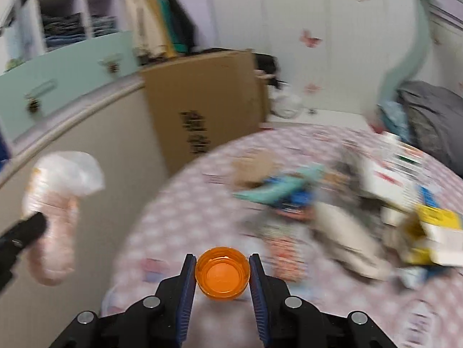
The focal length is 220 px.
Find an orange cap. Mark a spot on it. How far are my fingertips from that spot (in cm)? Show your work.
Where the fingertips would meet: pixel (225, 266), depth: about 12.9 cm
Orange cap: pixel (222, 279), depth: about 11.4 cm
Ahead = object depth - fingertip depth = 11.4 - 12.9 = -1.5 cm
Right of the fingertips: about -0.2 cm
Down from the fingertips: about 0.3 cm
Total distance = sqrt(ahead^2 + right^2 + down^2) = sqrt((-1.5)^2 + (-0.2)^2 + 0.3^2) = 1.5 cm
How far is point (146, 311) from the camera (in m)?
0.071
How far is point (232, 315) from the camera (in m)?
0.162
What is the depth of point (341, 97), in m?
1.188
